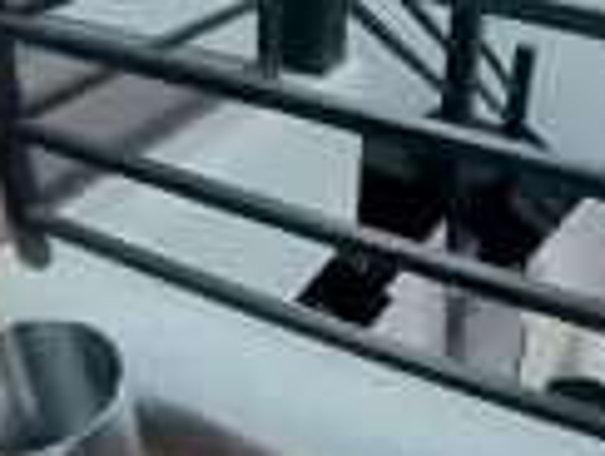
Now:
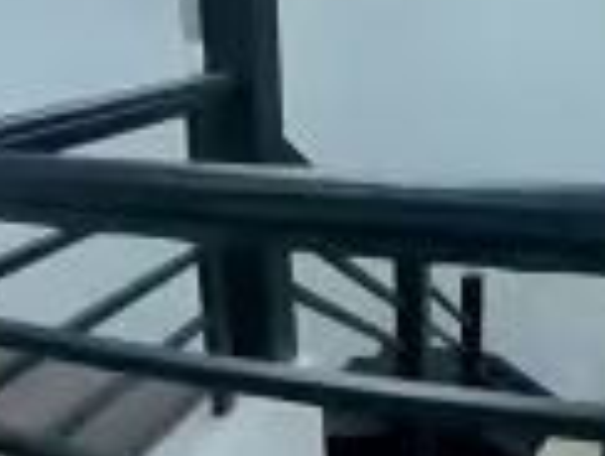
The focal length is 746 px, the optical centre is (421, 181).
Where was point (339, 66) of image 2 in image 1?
out of view
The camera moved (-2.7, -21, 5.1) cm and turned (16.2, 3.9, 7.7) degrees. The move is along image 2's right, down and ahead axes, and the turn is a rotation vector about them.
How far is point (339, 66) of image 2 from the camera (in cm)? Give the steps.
Same point in image 1: out of view, so can't triangulate
Estimated depth ≈ 591.5 cm
